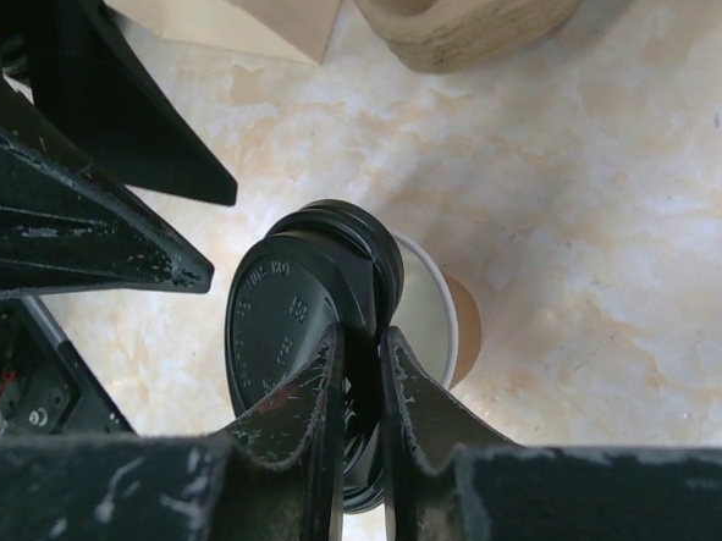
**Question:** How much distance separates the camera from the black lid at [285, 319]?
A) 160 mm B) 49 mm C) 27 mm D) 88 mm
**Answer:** A) 160 mm

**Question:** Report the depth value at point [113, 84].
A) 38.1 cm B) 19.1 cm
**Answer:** B) 19.1 cm

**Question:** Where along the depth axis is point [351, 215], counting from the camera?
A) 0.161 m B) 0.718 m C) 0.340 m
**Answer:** A) 0.161 m

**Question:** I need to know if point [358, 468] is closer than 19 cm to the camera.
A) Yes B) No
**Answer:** A) Yes

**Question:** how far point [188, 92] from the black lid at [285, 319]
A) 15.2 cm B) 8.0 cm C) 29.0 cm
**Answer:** C) 29.0 cm

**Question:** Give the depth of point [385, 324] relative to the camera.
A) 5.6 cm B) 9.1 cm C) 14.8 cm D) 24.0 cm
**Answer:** C) 14.8 cm

